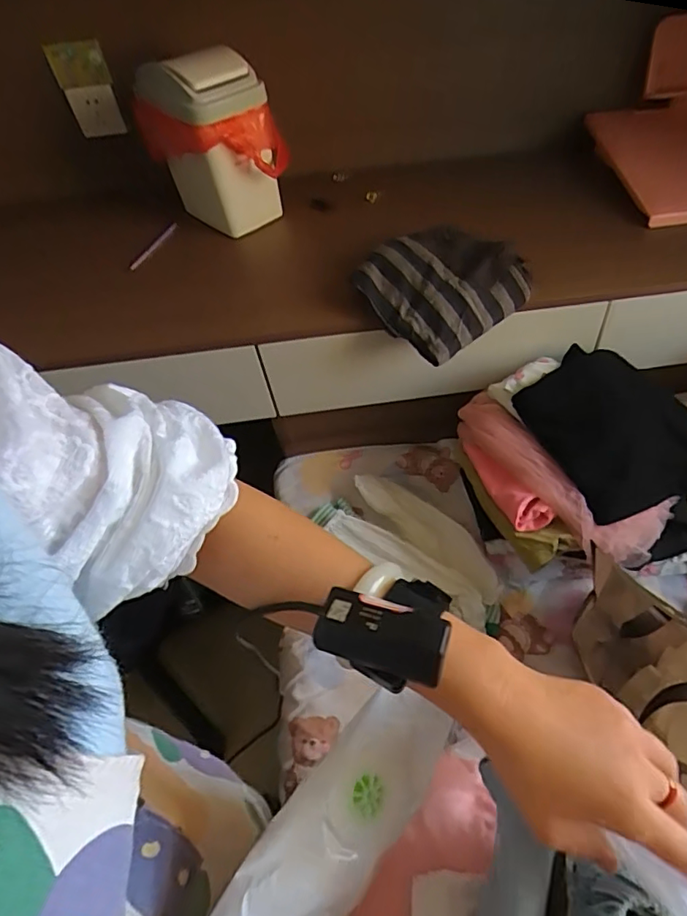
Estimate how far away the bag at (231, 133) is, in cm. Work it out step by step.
Edge pixels: (140, 134), (285, 142)
Physical size ≈ 26.7 cm
Size in pixels = √((285 - 140)² + (142 - 134)²) = 145 px
Focal length ≈ 520 px
Depth = focal length × physical size / size in pixels = 520 × 26.7 / 145 = 95.8 cm
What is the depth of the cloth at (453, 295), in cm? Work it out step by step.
Edge pixels: (385, 330), (508, 245)
Physical size ≈ 24.4 cm
Size in pixels = √((508 - 385)² + (330 - 245)²) = 150 px
Depth = focal length × physical size / size in pixels = 520 × 24.4 / 150 = 84.6 cm
